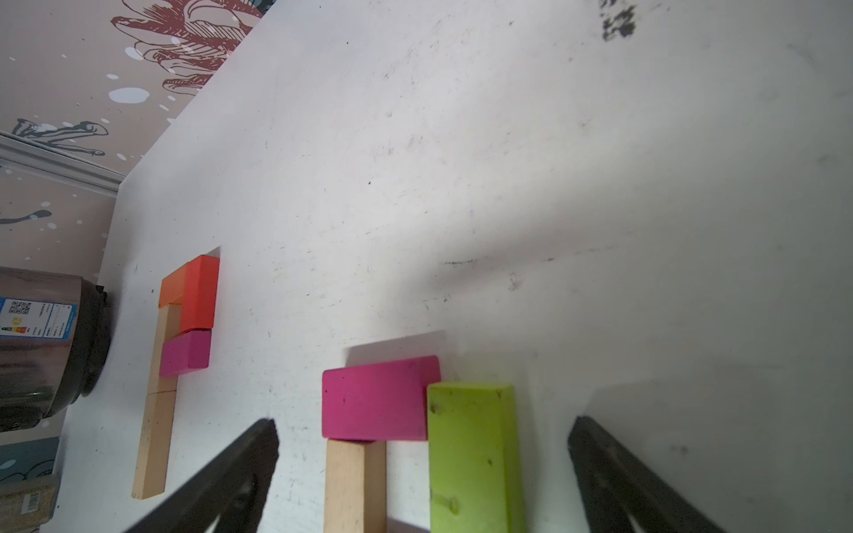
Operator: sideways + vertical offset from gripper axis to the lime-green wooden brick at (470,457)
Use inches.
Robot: right by 0.6 inches; down by 0.5 inches
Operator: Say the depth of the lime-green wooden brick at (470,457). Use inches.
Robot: 4.0 inches
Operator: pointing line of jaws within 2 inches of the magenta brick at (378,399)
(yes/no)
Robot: yes
